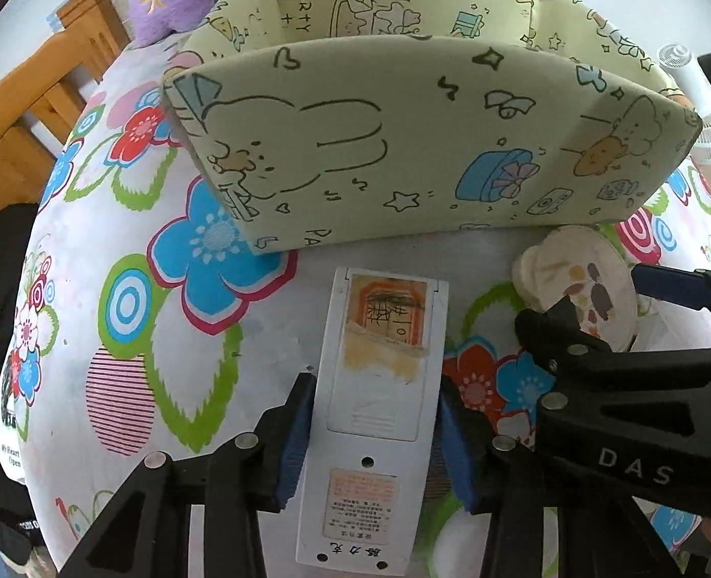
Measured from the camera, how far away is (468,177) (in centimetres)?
9.6

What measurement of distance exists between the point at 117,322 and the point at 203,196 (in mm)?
85

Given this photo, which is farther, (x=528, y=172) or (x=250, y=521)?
(x=528, y=172)

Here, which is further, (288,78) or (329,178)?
(329,178)

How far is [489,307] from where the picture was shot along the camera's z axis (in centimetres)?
13.2

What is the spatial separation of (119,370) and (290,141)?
0.144m

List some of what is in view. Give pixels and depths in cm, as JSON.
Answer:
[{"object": "white remote control", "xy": [378, 404], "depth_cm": 10.2}, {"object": "cartoon-print storage box", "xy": [420, 146], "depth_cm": 8.1}, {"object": "flower-print tablecloth", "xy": [113, 230], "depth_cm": 15.4}]

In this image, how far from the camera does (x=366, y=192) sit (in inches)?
3.96

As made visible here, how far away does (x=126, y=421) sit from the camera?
119mm

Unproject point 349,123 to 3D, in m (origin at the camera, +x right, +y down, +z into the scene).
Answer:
(-0.002, -0.041, 0.071)

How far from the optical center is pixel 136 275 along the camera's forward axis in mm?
143

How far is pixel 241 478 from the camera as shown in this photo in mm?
60

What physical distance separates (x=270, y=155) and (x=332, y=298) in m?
0.055

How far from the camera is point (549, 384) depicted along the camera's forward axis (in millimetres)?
120

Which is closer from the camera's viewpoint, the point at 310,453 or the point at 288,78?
the point at 288,78

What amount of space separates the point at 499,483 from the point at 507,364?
0.074 m

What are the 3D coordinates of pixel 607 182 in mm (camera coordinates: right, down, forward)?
(105, -46, 95)

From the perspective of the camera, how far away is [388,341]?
108mm
